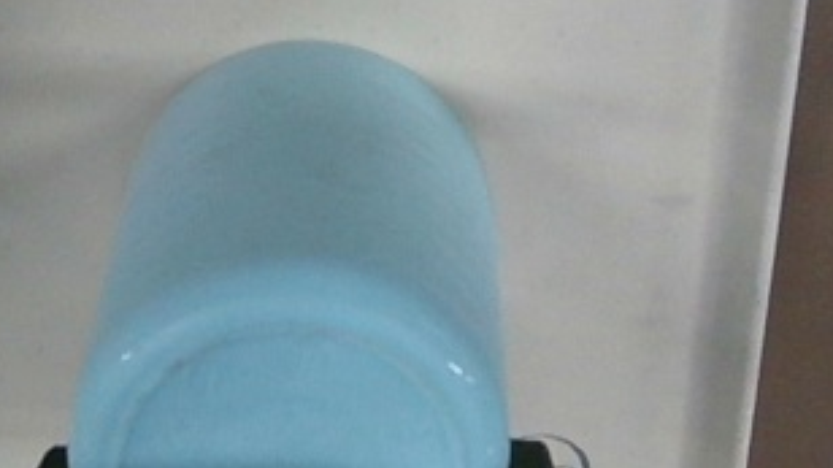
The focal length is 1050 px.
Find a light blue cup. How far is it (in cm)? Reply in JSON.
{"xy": [288, 447], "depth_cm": 13.1}
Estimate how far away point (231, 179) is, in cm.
15.1
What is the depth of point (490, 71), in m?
0.202
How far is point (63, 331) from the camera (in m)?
0.213
